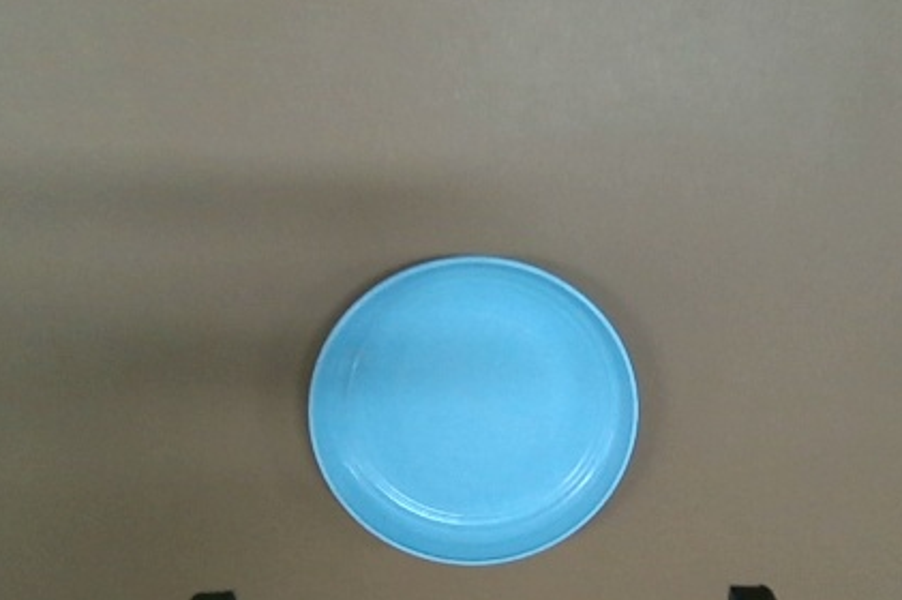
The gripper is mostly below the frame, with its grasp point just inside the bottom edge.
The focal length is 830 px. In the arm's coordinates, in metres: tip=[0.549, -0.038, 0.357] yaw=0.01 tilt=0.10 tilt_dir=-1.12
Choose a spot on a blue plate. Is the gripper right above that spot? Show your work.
Blue plate: at (472, 401)
Going straight down, the gripper lands at: (492, 279)
Gap right in the picture ≈ -0.014 m
Gap up in the picture ≈ -0.079 m
Picture right, in the arm's axes = (cos(yaw), sin(yaw)) = (cos(0.01), sin(0.01)) = (1.000, 0.010)
Picture up, in the arm's axes = (-sin(yaw), cos(yaw)) = (-0.010, 1.000)
Move = gap right · picture right + gap up · picture up = -0.014 · (1.000, 0.010) + (-0.079) · (-0.010, 1.000) = (-0.013, -0.079) m
Goal = tip + move = (0.549, -0.038) + (-0.013, -0.079) = (0.536, -0.117) m
Distance to move = √((-0.013)² + (-0.079)²) = 0.080 m
Lined up (within 0.02 m)? 0.080 ≥ 0.02, so no
